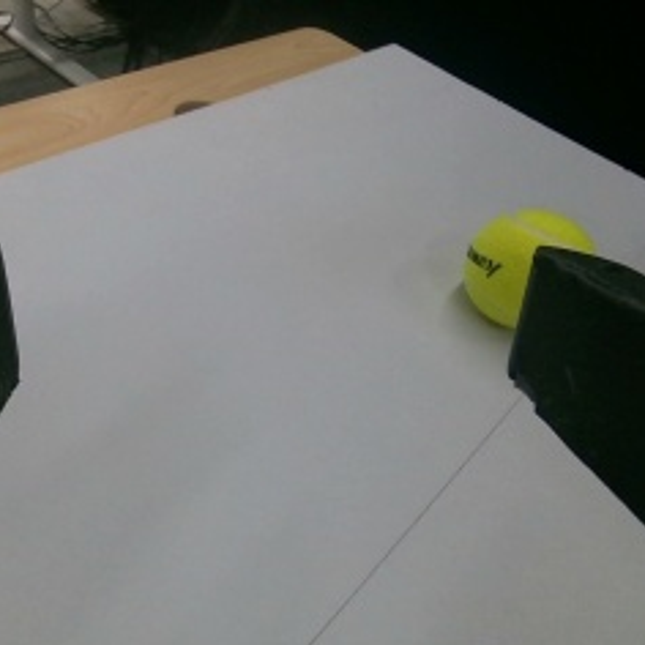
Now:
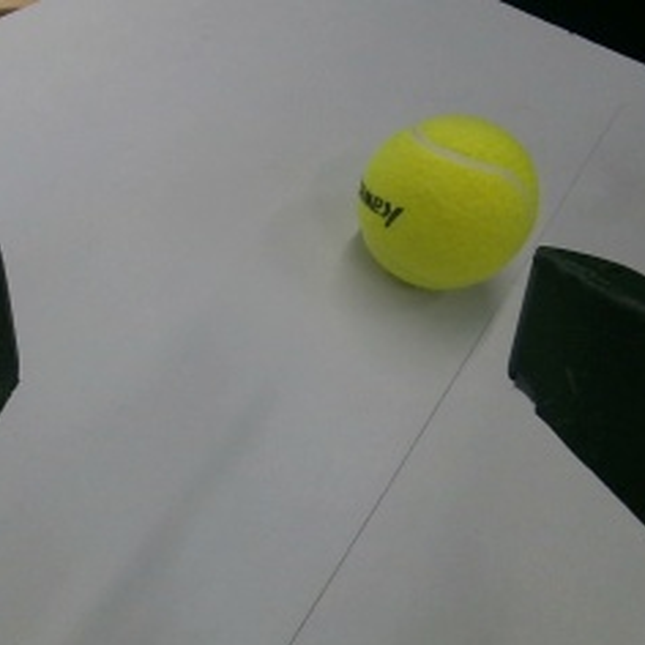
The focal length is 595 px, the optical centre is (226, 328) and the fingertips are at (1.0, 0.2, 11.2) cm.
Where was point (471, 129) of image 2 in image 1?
[553, 218]
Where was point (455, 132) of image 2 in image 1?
[542, 218]
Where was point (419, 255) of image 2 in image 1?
[509, 299]
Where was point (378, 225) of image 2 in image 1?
[480, 276]
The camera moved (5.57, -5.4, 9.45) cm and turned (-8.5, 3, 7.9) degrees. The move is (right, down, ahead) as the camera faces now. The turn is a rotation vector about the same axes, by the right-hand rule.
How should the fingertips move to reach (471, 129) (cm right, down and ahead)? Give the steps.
Same point in image 1: (553, 218)
Lens distortion: small
With the camera's turn undone = (553, 218) rotated by (8.5, -3, -7.9) degrees = (503, 85)
Parallax in y = 85 - 129 = -44 px
Pixels from centre = 85 - 328 = -243 px
Depth = (focal length × move down - pixels from centre × move ahead) / parallax = (595 × (-5.4) - (-243) × 9.45) / (-44) = (-3213 - (-2296.35)) / (-44) = -916.65 / (-44) = 20.8 cm
Right of the camera = (x - centre x) × depth / focal length = (471 - 226) × 20.8 / 595 = 8.6 cm
Down from the camera = (y - centre y) × depth / focal length = (129 - 328) × 20.8 / 595 = -7.0 cm
From the fingertips = (right, down, depth) - fingertips = (8.6, -7.0, 20.8) - (1.0, 0.2, 11.2) = (7.6, -7.2, 9.6) cm
Between the fingers? no
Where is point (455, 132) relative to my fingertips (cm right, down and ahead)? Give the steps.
Same point in image 1: (542, 218)
Lens distortion: small
With the camera's turn undone = (542, 218) rotated by (8.5, -3, -7.9) degrees = (492, 86)
Parallax in y = 86 - 132 = -46 px
Pixels from centre = 86 - 328 = -242 px
Depth = (focal length × move down - pixels from centre × move ahead) / parallax = (595 × (-5.4) - (-242) × 9.45) / (-46) = (-3213 - (-2286.9)) / (-46) = -926.1 / (-46) = 20.1 cm
Right of the camera = (x - centre x) × depth / focal length = (455 - 226) × 20.1 / 595 = 7.7 cm
Down from the camera = (y - centre y) × depth / focal length = (132 - 328) × 20.1 / 595 = -6.6 cm
From the fingertips = (right, down, depth) - fingertips = (7.7, -6.6, 20.1) - (1.0, 0.2, 11.2) = (6.7, -6.8, 8.9) cm
Between the fingers? no
